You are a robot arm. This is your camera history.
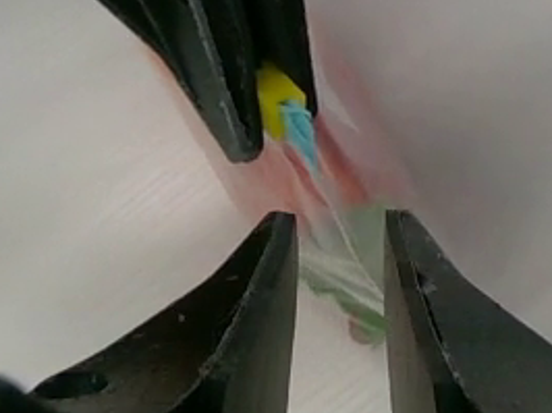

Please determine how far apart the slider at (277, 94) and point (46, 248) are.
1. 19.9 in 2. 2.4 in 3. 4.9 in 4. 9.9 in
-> 4. 9.9 in
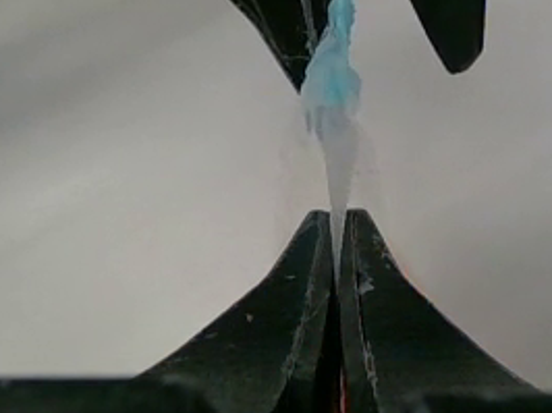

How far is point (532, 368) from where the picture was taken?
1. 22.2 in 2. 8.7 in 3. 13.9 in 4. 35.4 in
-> 3. 13.9 in
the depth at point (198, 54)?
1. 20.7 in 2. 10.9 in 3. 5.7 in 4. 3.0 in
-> 1. 20.7 in
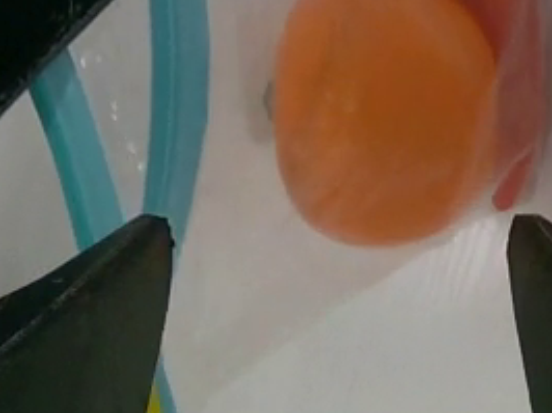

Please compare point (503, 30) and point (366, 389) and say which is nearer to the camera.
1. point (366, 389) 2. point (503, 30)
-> 2. point (503, 30)
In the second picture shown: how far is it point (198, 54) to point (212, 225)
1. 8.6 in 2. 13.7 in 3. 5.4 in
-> 3. 5.4 in
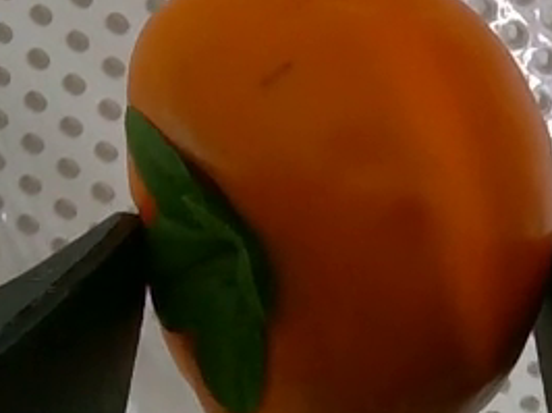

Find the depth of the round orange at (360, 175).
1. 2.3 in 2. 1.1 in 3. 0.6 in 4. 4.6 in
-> 4. 4.6 in
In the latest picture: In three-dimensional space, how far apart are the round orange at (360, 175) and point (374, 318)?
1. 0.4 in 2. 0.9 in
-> 2. 0.9 in
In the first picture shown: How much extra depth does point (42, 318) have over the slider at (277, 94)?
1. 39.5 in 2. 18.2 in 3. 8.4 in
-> 3. 8.4 in
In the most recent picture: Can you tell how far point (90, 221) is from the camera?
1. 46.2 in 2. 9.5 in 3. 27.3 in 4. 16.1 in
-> 2. 9.5 in
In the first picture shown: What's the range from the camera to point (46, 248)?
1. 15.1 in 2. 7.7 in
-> 1. 15.1 in
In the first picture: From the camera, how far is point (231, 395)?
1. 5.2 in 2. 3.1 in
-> 2. 3.1 in
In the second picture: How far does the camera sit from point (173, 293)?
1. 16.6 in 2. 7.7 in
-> 1. 16.6 in
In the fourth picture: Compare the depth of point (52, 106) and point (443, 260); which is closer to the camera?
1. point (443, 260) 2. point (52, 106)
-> 1. point (443, 260)
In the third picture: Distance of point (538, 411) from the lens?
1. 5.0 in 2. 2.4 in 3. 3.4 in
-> 1. 5.0 in
